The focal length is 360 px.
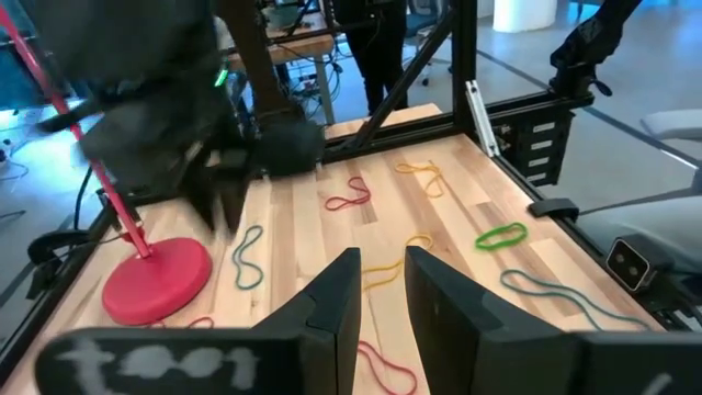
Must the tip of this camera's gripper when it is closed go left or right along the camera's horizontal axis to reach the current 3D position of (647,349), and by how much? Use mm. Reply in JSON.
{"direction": "right", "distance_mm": 20}

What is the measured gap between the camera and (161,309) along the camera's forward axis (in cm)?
45.8

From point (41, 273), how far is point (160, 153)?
529 mm

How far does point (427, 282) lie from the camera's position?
3.20 inches

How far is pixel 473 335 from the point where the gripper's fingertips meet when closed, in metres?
0.050

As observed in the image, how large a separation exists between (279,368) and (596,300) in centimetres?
45.0

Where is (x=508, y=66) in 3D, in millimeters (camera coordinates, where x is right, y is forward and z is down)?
(1566, 3566, -1360)

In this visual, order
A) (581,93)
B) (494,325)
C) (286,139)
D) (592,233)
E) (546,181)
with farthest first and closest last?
(546,181)
(581,93)
(592,233)
(286,139)
(494,325)

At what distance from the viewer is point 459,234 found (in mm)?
503

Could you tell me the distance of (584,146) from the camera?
233.9 cm

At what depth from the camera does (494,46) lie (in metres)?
4.196

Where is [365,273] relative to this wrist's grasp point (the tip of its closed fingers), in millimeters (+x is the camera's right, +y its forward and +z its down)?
(6, 363, 77)

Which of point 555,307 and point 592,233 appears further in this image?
point 592,233

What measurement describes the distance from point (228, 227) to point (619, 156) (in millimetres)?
2589

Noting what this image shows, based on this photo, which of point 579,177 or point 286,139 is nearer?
point 286,139

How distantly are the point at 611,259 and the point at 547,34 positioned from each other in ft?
15.871

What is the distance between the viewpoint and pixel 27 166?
3.363 metres

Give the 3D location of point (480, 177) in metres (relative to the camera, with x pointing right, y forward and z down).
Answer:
(0.219, 0.609, -0.041)

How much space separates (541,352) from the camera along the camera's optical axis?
4.3 cm

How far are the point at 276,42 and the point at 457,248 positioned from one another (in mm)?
1675

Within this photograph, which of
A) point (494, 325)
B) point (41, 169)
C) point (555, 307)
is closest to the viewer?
point (494, 325)

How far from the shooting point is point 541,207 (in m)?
0.508

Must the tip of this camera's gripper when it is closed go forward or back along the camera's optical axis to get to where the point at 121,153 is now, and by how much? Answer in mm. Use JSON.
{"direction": "forward", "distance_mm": 85}

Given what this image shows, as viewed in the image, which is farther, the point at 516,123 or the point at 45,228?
the point at 45,228

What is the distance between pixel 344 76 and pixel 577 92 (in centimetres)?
309.4

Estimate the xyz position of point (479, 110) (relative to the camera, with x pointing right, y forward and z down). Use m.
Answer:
(0.241, 0.676, -0.173)

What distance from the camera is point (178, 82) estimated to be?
0.701 feet
